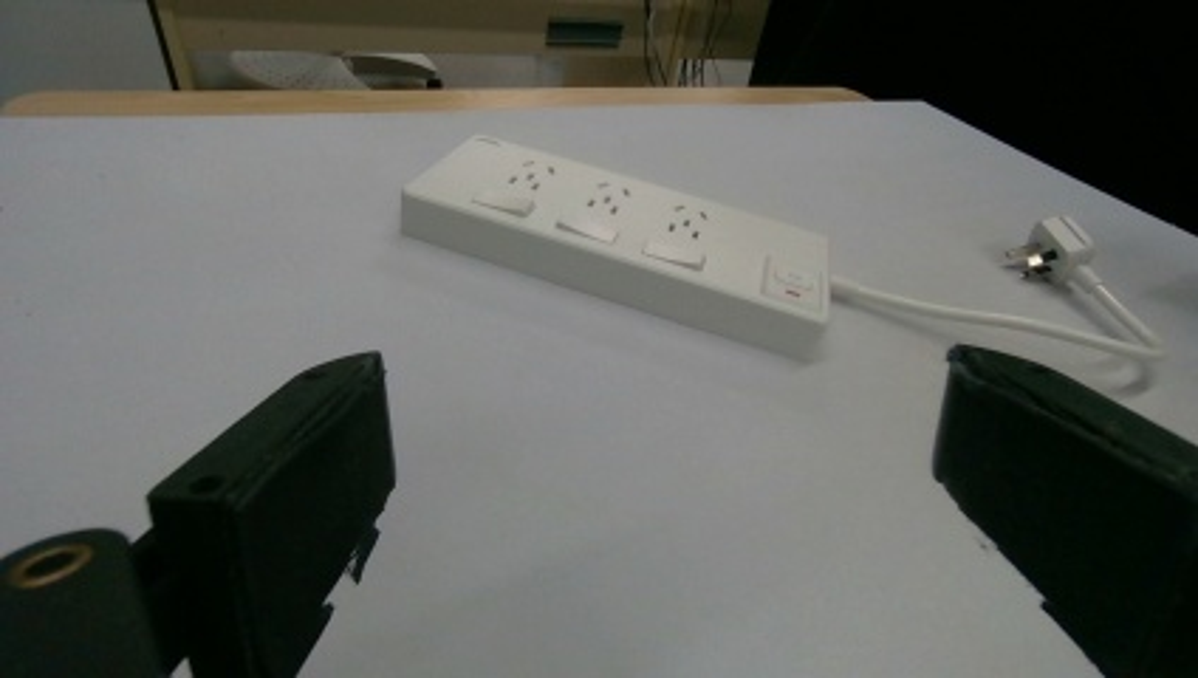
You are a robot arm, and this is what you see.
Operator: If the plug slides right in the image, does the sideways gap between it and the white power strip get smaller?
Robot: No
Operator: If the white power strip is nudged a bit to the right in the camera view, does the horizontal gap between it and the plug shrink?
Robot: Yes
